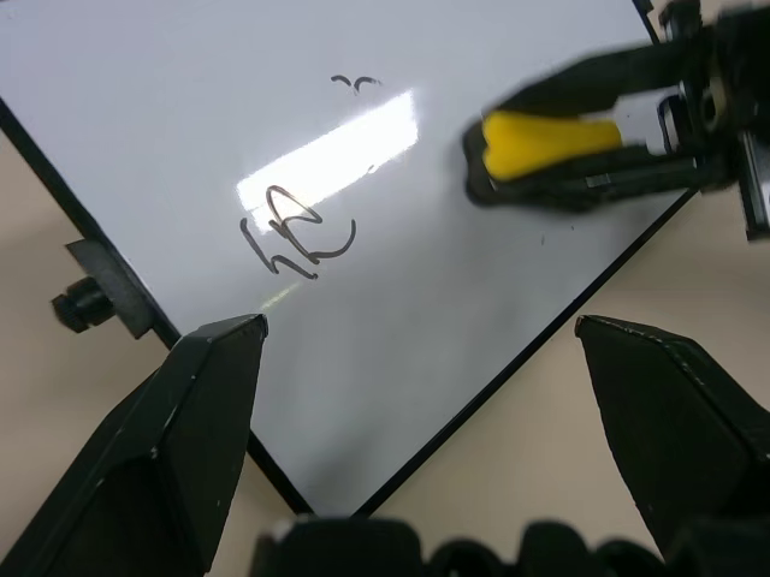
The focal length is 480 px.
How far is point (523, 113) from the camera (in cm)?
17.7
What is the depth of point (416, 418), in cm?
17.7
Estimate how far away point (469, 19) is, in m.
0.20
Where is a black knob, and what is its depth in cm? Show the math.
Location: (84, 307)
Endpoints: (60, 321), (103, 292)
Size in pixels = sqrt((103 - 60)^2 + (321 - 292)^2) = 52 px
Real size ≈ 1.4 cm
Depth = focal length * real size / size in pixels = 480 * 1.4 / 52 = 12.9 cm
